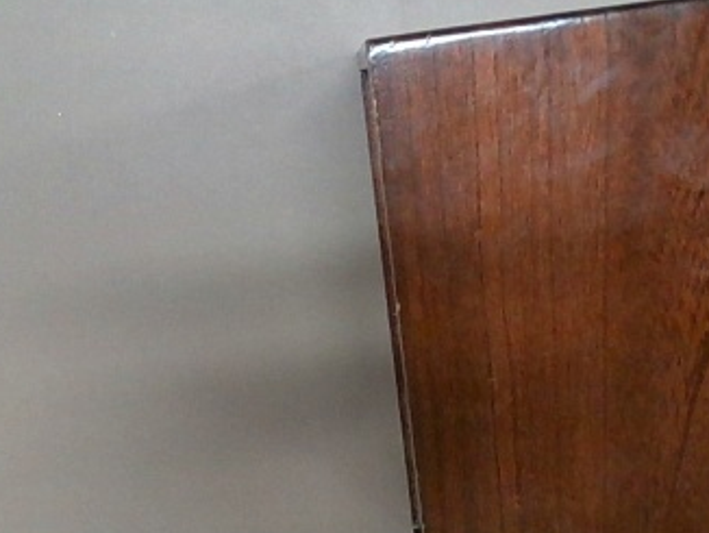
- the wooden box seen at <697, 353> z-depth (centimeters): 37
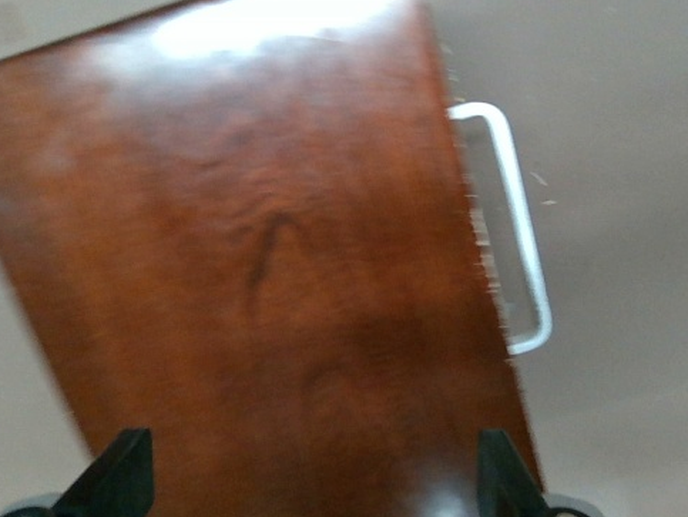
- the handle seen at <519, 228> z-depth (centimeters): 50
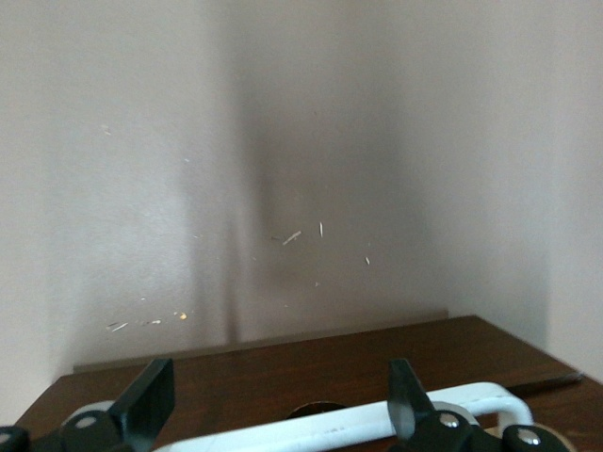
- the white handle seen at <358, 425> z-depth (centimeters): 15
